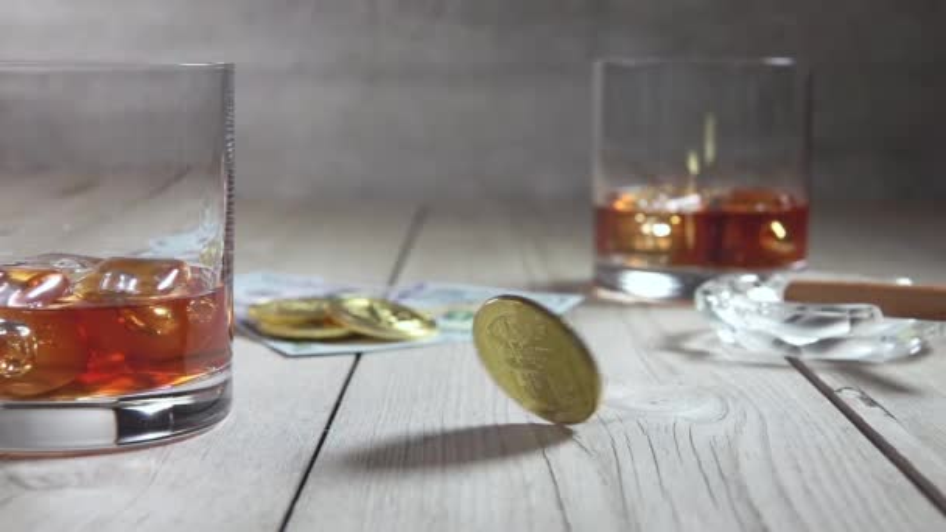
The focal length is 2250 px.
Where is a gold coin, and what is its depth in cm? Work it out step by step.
Pixel: (537, 360)
Endpoints: (483, 305), (593, 413)
Apparent size = √((593 - 483)² + (413 - 305)²) = 154 px
Physical size ≈ 4.2 cm
Depth = focal length × physical size / apparent size = 2250 × 4.2 / 154 = 61.4 cm
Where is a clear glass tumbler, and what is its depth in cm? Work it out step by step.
Pixel: (699, 173)
Endpoints: (630, 294), (758, 61)
Apparent size = √((758 - 630)² + (294 - 61)²) = 266 px
Physical size ≈ 9.6 cm
Depth = focal length × physical size / apparent size = 2250 × 9.6 / 266 = 81.2 cm
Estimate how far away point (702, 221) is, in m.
0.802
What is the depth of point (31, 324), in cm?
58.5
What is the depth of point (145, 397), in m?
0.591
